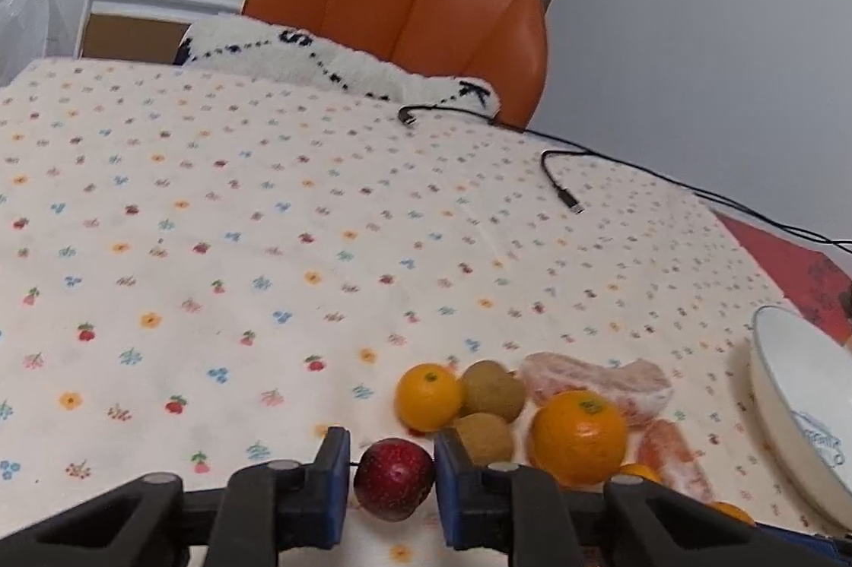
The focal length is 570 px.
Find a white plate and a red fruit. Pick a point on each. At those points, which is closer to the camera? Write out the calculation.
White plate: at (850, 453), depth ≈ 30.2 cm
Red fruit: at (394, 477), depth ≈ 14.4 cm
Compare the depths: 14.4 < 30.2
Closer to the camera: red fruit
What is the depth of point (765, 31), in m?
0.920
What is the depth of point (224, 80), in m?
0.403
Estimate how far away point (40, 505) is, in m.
0.134
